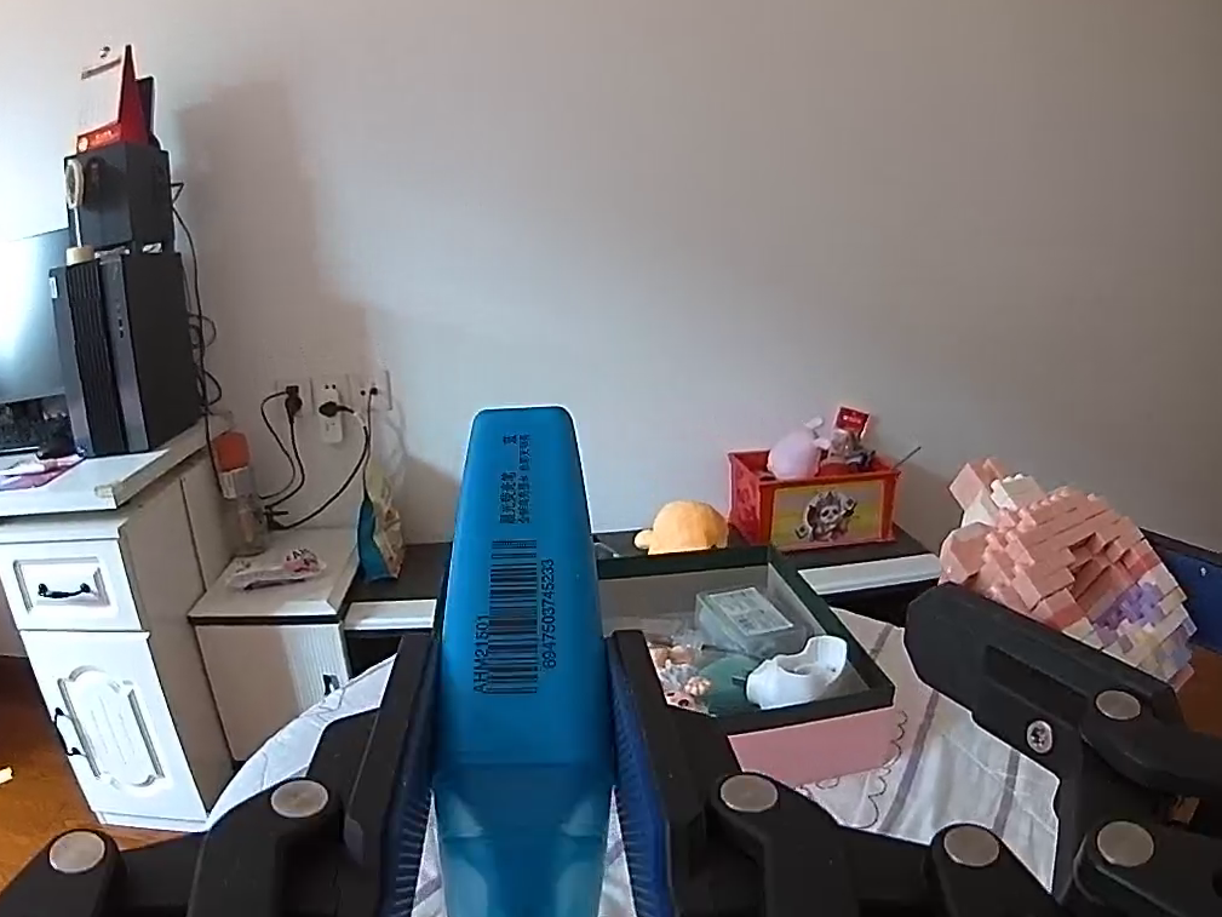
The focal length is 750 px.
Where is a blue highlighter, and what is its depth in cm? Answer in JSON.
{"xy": [521, 767], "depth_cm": 9.5}
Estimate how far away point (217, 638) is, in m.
1.294
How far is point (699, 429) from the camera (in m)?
1.607
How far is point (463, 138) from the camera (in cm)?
145.1
